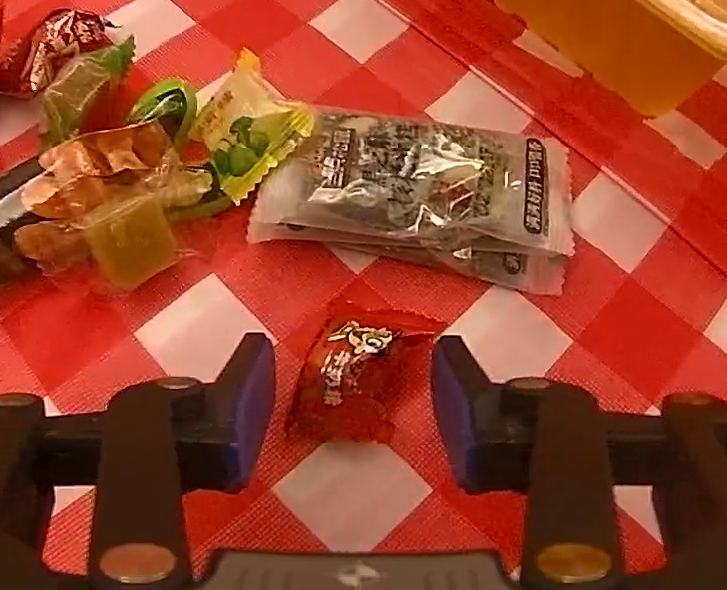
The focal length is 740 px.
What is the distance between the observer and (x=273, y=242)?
0.207 m

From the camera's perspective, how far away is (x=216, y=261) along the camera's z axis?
20.3cm

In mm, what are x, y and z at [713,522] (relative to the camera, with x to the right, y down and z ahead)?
(36, 25, 70)

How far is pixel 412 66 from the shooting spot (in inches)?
9.45

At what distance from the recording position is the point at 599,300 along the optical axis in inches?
8.02

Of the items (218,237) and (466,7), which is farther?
(466,7)

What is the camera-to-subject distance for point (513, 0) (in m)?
0.244

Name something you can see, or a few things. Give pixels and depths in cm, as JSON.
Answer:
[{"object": "grey snack pack", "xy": [416, 200], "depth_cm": 19.1}, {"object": "small red-wrapped candy", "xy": [351, 382], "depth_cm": 17.2}]

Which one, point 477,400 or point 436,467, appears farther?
point 436,467

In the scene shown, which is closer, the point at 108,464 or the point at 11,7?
the point at 108,464

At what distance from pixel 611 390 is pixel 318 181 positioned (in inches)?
3.78

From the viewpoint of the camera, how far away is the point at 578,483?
7.8 cm

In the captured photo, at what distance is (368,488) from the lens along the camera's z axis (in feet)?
0.581

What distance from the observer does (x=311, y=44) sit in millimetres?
244

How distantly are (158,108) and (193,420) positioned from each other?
0.132m

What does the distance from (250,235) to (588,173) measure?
106mm

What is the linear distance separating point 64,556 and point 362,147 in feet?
0.432

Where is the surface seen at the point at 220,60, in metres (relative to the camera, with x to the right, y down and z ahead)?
(-0.049, -0.078, 0.239)
